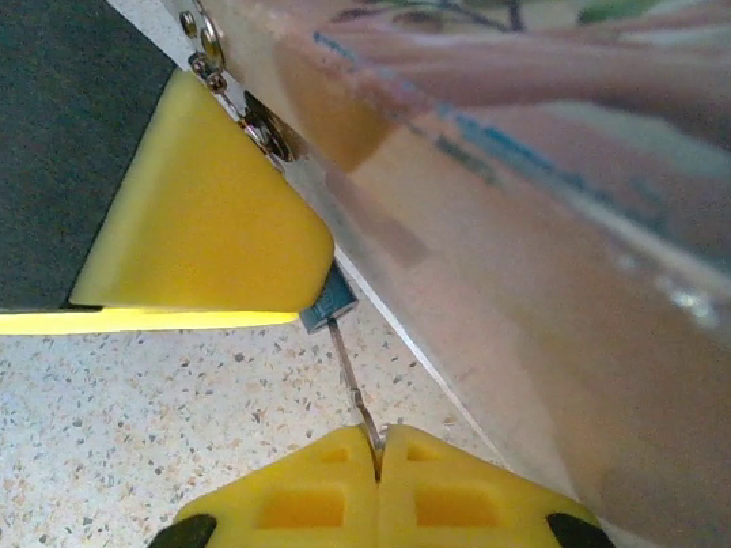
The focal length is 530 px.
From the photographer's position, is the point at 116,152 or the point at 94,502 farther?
the point at 94,502

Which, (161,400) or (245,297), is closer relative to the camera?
(245,297)

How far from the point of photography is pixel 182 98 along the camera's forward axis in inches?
2.97

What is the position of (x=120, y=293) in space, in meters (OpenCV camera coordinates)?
(-0.033, 0.003, 0.071)

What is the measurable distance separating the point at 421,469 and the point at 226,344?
14.1cm

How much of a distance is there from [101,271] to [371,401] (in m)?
0.118

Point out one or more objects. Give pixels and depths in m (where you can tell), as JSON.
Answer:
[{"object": "pink tin", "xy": [587, 268]}, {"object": "key", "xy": [345, 377], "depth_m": 0.178}, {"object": "padlock", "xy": [330, 301], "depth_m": 0.098}]

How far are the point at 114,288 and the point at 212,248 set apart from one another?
0.58 inches

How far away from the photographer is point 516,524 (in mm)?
63

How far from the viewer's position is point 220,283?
0.081 m

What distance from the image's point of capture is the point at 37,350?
233 millimetres

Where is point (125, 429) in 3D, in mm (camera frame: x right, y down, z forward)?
(-89, 58, 199)

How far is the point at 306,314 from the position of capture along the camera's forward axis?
0.331ft

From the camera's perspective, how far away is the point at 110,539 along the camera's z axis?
181mm

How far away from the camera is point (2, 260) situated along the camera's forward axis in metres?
0.068

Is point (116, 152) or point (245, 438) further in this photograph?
point (245, 438)

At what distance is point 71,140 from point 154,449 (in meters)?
0.149

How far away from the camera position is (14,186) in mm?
68
